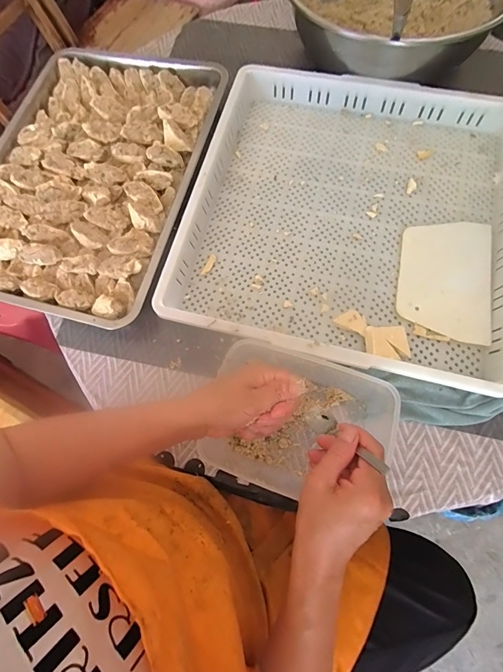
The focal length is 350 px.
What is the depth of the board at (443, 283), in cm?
49.1
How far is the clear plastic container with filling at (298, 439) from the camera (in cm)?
41.7
